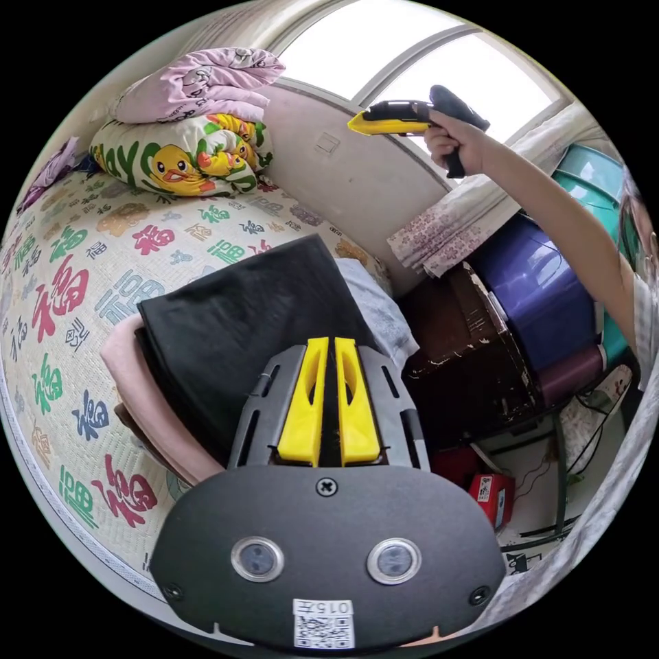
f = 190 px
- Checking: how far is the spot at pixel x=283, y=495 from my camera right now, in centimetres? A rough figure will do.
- 4 cm.
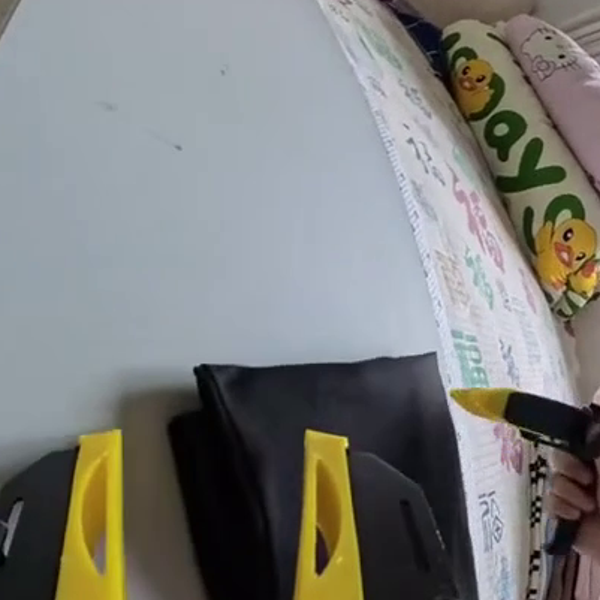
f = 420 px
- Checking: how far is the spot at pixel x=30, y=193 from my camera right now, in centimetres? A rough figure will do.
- 19 cm.
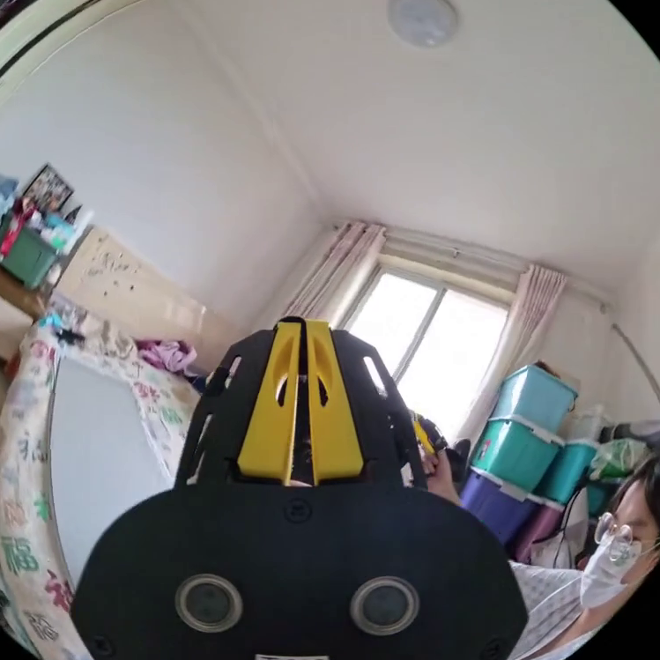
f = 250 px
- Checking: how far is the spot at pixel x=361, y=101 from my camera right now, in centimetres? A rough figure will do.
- 134 cm.
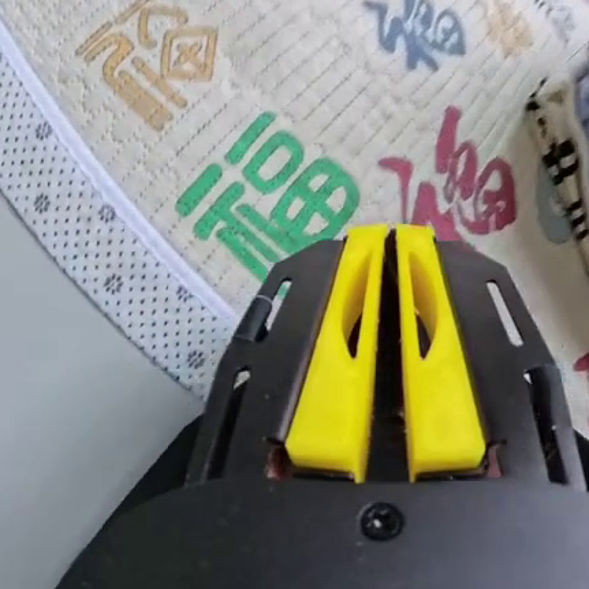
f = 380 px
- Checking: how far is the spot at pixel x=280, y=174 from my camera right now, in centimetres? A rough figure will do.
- 23 cm.
